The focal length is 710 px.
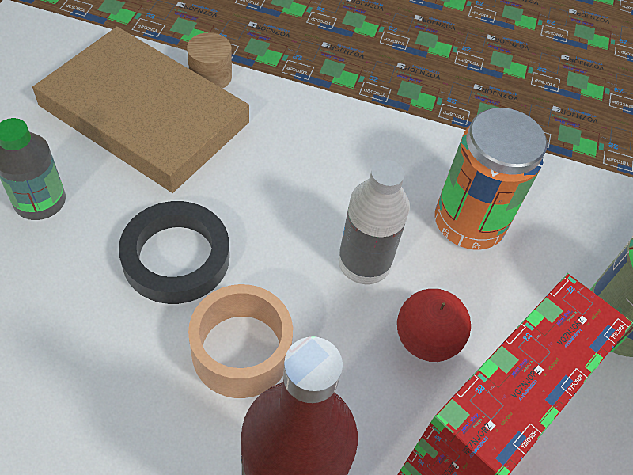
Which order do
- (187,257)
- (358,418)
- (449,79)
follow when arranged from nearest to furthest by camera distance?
(358,418) → (187,257) → (449,79)

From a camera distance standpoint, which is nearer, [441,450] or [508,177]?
[441,450]

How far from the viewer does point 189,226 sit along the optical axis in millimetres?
759

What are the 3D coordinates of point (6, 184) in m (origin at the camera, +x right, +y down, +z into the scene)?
(-0.310, -0.053, 0.709)

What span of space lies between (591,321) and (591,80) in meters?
1.576

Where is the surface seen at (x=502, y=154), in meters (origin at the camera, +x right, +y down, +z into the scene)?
(0.174, -0.078, 0.664)

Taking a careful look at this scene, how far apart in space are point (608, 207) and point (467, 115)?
100.6 centimetres

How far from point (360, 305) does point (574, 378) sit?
282 mm

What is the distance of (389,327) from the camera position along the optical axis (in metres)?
0.717

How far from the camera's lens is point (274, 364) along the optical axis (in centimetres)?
63.3

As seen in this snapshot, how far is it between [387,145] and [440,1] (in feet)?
4.397

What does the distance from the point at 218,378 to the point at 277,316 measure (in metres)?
0.081

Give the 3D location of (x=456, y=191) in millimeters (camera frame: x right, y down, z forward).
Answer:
(143, -47, 720)

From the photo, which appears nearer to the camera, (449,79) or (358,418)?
(358,418)

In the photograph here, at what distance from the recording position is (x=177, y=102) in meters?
0.820

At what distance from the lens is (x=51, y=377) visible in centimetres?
66.0

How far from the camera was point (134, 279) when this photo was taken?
697 mm

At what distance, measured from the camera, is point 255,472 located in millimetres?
443

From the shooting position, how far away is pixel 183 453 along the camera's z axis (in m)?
0.631

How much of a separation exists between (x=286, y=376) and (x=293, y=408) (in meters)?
0.030

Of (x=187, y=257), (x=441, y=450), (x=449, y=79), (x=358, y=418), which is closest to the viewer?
(x=441, y=450)

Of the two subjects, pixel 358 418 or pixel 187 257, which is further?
pixel 187 257

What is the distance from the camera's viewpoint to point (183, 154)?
30.63 inches
